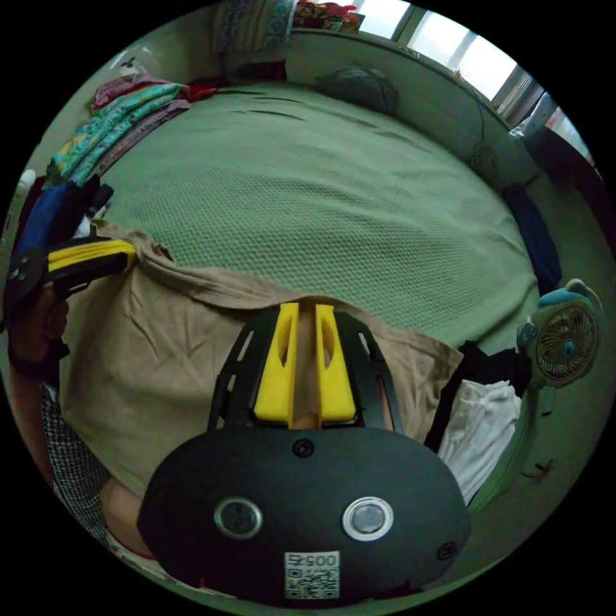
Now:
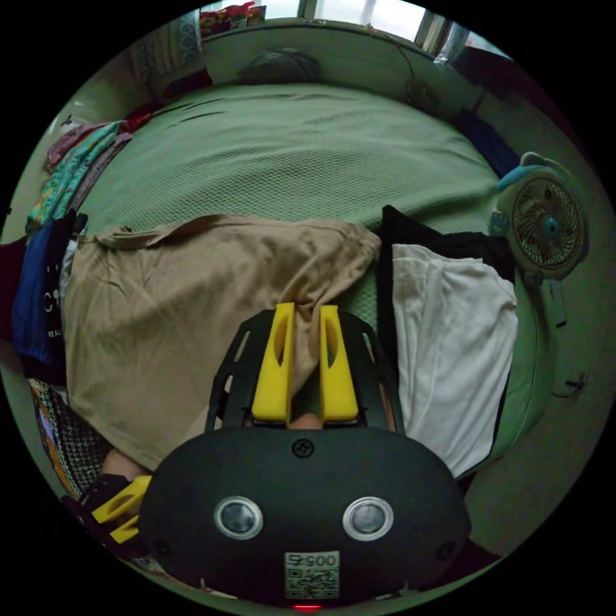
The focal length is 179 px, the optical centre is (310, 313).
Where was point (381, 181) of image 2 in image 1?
[459, 285]
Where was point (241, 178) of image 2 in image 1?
[333, 238]
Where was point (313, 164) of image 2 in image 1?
[408, 247]
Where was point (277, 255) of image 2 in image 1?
hidden
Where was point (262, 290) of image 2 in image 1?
hidden
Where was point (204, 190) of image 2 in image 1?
[284, 235]
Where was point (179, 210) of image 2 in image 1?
[247, 252]
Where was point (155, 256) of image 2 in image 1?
[209, 316]
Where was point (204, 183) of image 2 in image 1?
[284, 223]
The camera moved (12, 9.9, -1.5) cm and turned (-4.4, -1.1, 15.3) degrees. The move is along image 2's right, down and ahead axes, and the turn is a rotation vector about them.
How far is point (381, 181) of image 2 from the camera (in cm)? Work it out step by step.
Match in image 1: (459, 285)
Lens distortion: too large to triangulate
Estimated depth ≈ 25.7 cm
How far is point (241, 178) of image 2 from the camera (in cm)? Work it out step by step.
Match in image 1: (333, 238)
Lens distortion: too large to triangulate
Estimated depth ≈ 23.5 cm
